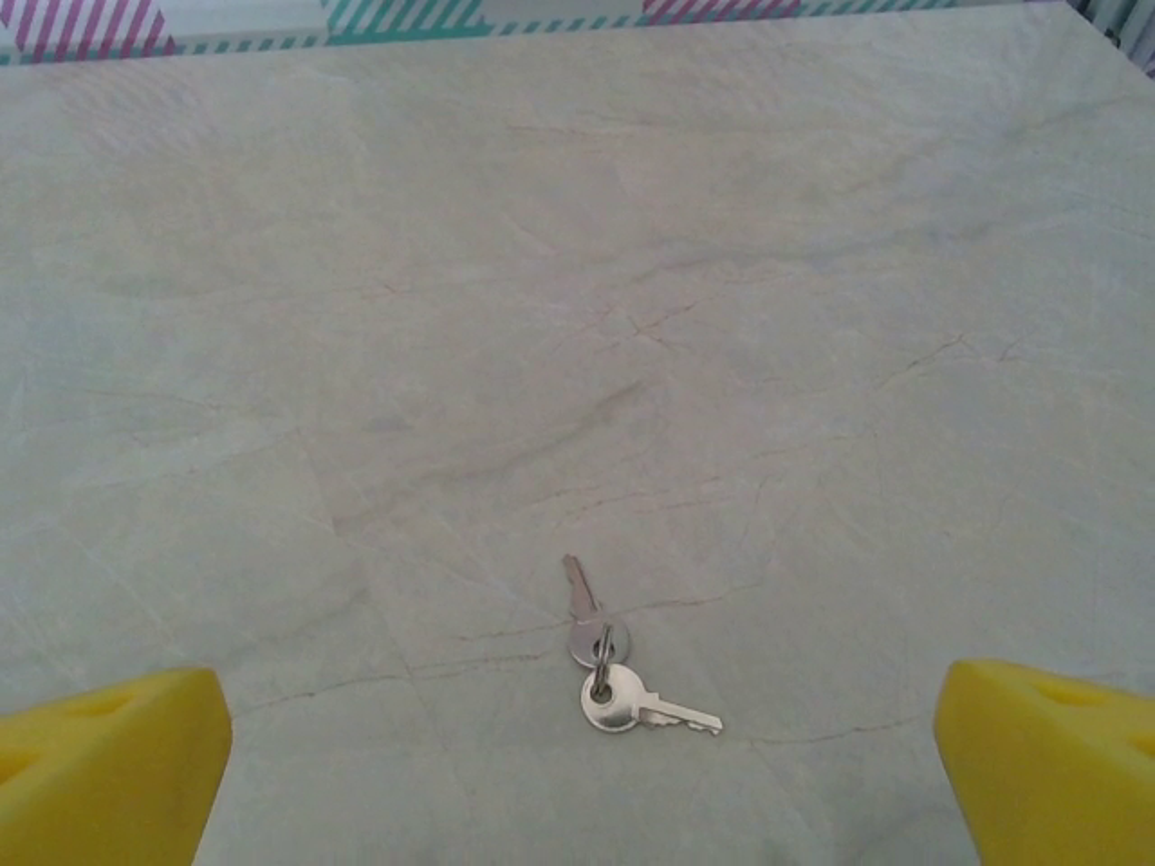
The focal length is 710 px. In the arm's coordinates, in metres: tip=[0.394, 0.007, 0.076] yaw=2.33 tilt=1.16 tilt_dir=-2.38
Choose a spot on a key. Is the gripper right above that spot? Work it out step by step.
Key: pixel (623, 704)
Going straight down, the gripper lands at: (589, 815)
Gap right in the picture ≈ 0.007 m
Gap up in the picture ≈ 0.022 m
Picture right, in the arm's axes = (cos(yaw), sin(yaw)) = (cos(2.33), sin(2.33)) = (-0.688, 0.725)
Picture up, in the arm's axes = (-sin(yaw), cos(yaw)) = (-0.725, -0.688)
Move = gap right × picture right + gap up × picture up = 0.007 × (-0.688, 0.725) + 0.022 × (-0.725, -0.688) = (-0.021, -0.010) m
New position = tip + move = (0.394, 0.007) + (-0.021, -0.010) = (0.373, -0.003) m
Distance to move = √((-0.021)² + (-0.010)²) = 0.023 m
Lined up (within 0.02 m)? 0.023 ≥ 0.02, so no
